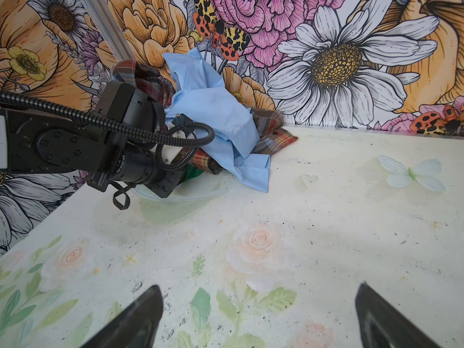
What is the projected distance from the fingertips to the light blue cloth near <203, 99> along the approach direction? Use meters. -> 0.403 meters.
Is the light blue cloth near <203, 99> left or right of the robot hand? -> I'd say left.
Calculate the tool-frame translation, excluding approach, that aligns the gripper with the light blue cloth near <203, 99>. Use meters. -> You'd move 0.118 meters to the left and 0.049 meters up.
